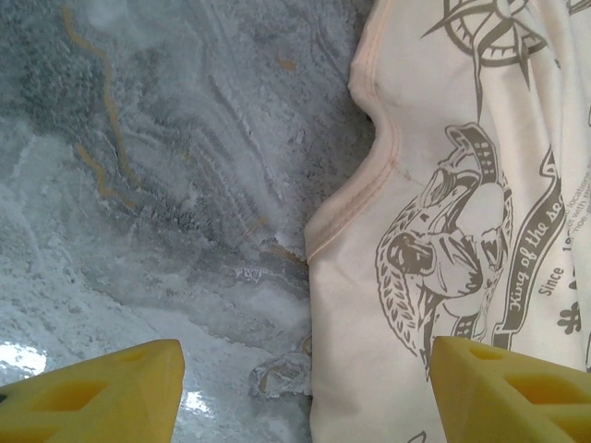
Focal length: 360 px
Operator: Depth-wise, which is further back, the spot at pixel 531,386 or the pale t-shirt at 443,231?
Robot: The pale t-shirt at 443,231 is more distant.
